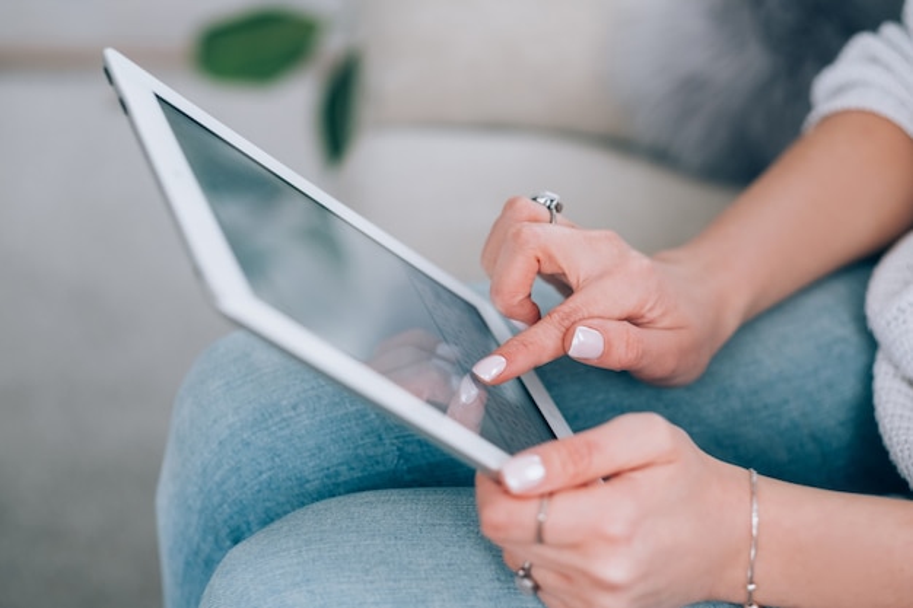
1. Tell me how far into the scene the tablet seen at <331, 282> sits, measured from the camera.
51.9cm
